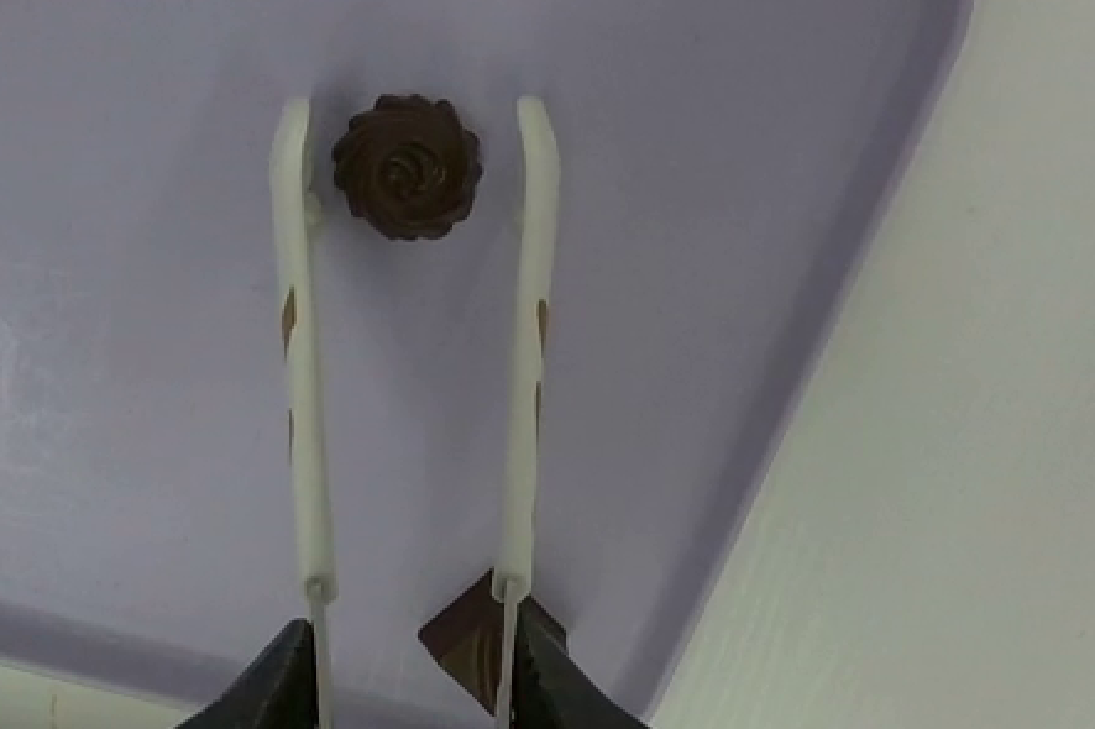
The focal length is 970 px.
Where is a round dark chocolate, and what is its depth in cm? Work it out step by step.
Location: (406, 164)
Edge pixels: (334, 168), (480, 168)
Apparent span = 480 - 334 = 146 px
True span ≈ 3.0 cm
Depth = focal length · true span / apparent span = 970 · 3.0 / 146 = 19.9 cm
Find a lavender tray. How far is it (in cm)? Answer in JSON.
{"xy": [11, 105], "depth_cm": 19.3}
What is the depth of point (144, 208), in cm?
20.2
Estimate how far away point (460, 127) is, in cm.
19.6
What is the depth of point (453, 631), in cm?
23.1
